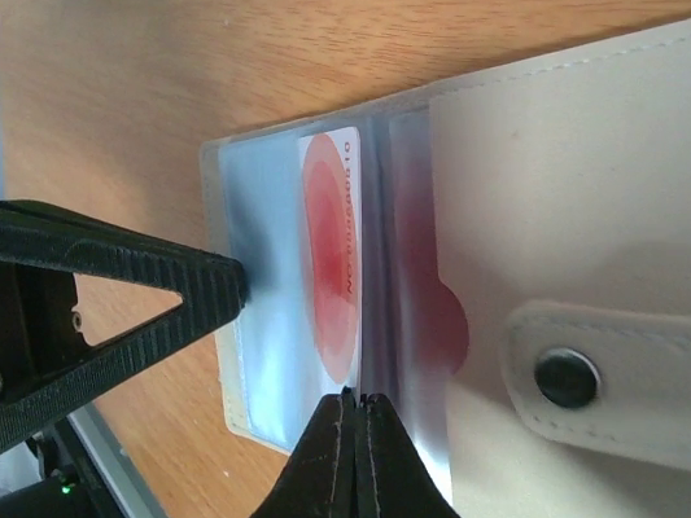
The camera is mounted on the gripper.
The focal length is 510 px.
In this image, the depth of the spot at (372, 23) is roughly 119 mm.
The spot at (512, 450) sits 104 mm from the camera.
Seen from the camera, the spot at (52, 218) lies further off than the spot at (609, 180) by about 66 mm.
From the viewpoint of this photo, the spot at (564, 62) is 86 mm away.
The camera is separated from the spot at (656, 229) by 79 mm.
The distance from the camera to the spot at (374, 57) is 121 mm.
